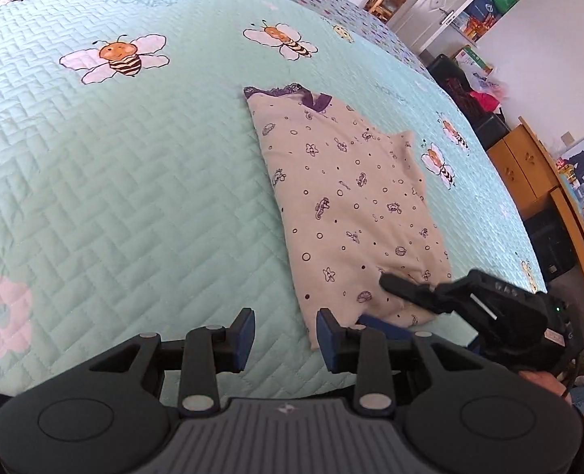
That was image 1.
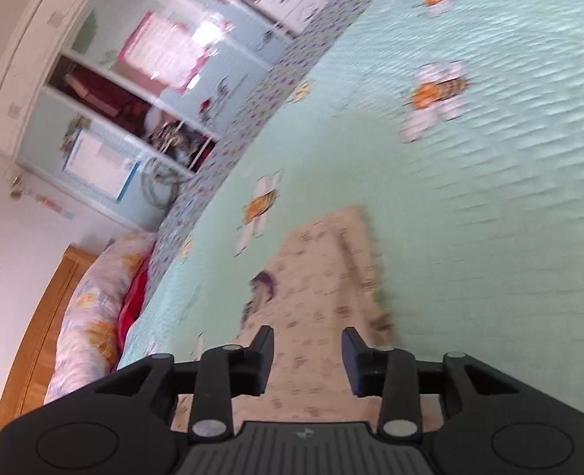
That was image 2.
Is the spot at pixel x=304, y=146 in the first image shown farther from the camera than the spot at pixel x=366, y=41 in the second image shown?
No.
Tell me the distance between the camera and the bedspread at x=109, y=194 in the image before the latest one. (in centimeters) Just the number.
19
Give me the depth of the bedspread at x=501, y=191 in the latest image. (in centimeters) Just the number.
20
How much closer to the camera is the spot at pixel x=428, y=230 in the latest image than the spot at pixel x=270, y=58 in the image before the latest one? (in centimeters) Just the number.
16
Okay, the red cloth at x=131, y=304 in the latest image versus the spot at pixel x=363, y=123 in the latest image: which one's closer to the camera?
spot at pixel x=363, y=123 in the latest image
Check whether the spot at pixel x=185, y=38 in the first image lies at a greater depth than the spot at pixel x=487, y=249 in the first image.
No.
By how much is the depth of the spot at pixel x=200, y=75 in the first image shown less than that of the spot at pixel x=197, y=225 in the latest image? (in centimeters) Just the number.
67
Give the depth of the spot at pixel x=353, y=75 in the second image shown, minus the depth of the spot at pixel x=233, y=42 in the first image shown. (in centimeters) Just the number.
17
